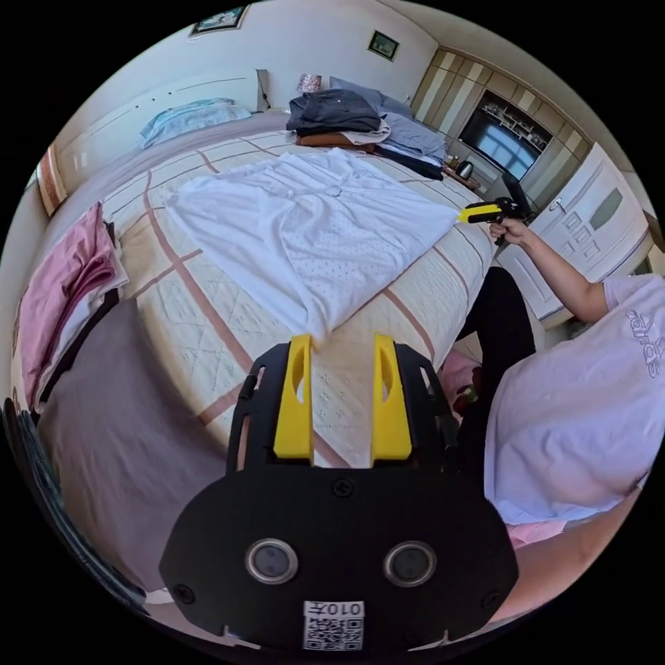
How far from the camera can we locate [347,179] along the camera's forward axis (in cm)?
41.6

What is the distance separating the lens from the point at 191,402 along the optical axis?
166mm

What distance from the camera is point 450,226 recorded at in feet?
1.399

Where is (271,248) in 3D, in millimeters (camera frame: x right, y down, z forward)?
(-93, -134, 259)

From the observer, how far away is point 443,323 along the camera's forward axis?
0.985 ft

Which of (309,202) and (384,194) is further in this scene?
(384,194)

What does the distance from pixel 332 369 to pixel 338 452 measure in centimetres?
9.6

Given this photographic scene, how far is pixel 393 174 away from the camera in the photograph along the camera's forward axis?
53.0 cm

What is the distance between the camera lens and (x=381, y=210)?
369mm

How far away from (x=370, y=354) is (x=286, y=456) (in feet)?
0.608

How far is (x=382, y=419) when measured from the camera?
0.072m

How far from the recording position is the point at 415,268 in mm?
317

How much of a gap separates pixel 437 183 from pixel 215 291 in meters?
0.964

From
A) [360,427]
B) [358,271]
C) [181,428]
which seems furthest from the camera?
[358,271]

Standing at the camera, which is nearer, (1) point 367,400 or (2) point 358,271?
(1) point 367,400

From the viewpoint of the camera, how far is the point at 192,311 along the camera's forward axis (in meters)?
0.204

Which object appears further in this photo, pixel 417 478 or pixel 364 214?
pixel 364 214

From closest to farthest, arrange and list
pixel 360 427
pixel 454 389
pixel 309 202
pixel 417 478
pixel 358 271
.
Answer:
1. pixel 417 478
2. pixel 360 427
3. pixel 358 271
4. pixel 309 202
5. pixel 454 389

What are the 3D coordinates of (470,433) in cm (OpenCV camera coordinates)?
(31.1, 21.4, 35.5)

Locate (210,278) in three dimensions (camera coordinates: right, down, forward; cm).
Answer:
(-16.8, -8.3, 22.6)

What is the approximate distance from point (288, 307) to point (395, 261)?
0.644ft

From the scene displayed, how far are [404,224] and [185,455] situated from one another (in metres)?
0.515
